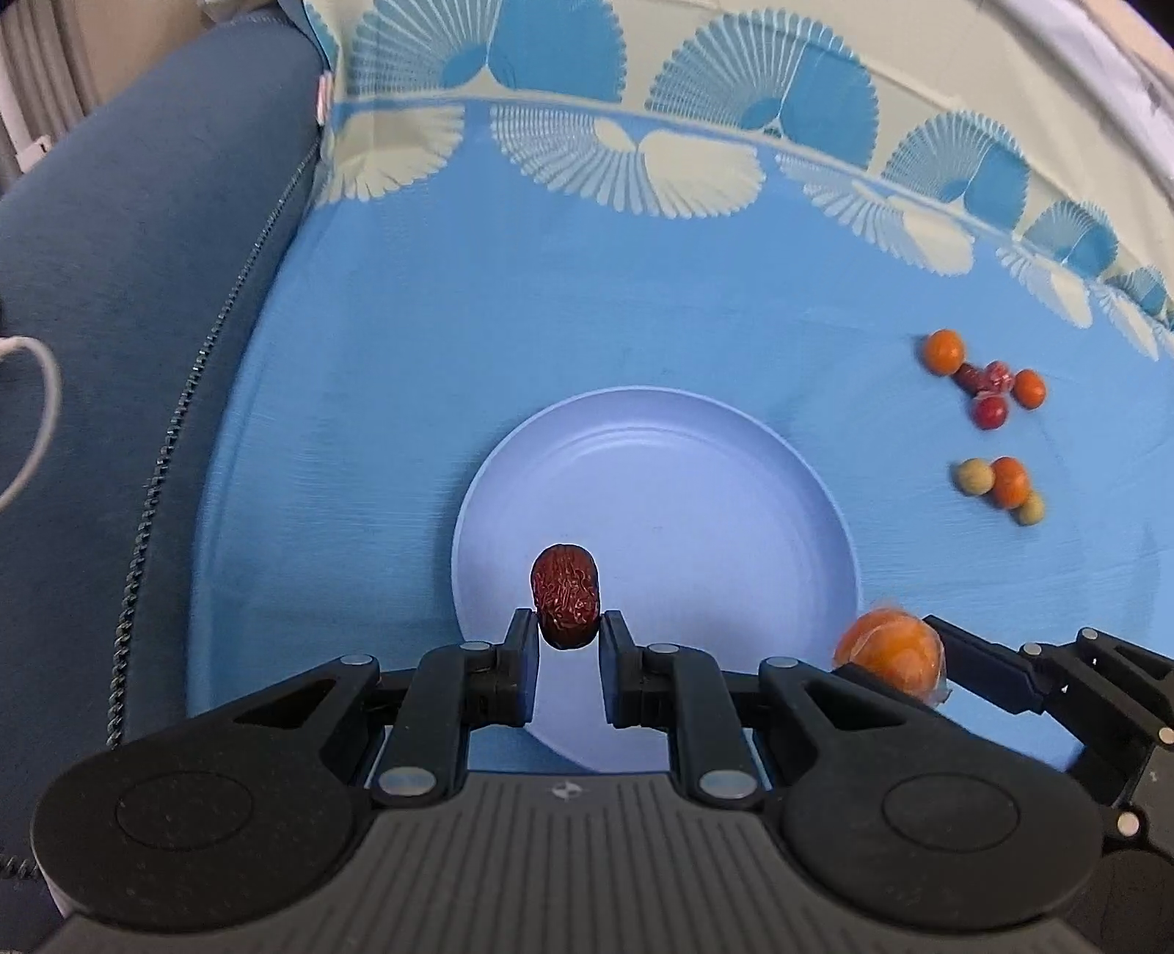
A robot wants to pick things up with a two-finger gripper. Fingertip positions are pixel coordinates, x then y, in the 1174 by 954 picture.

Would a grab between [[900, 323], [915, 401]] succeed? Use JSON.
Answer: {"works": false, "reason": "misses"}

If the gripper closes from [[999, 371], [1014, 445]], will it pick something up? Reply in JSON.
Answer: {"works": false, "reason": "off_balance"}

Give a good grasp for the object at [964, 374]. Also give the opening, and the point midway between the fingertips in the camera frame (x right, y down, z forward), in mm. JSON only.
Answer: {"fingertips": [[983, 363], [1003, 440]], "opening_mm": 87, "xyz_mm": [365, -78, 364]}

